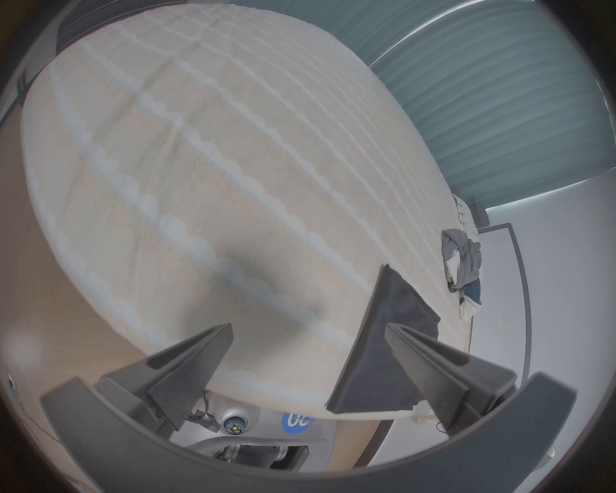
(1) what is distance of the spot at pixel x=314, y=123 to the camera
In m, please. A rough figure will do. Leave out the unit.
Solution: 0.22
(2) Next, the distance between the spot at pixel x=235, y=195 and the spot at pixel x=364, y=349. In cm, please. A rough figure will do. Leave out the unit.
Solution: 22
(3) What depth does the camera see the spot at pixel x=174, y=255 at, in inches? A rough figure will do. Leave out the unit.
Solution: 4
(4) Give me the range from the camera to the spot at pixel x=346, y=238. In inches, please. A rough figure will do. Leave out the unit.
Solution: 8
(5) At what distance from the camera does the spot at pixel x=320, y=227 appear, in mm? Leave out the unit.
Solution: 191
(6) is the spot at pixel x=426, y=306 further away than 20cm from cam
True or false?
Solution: True.
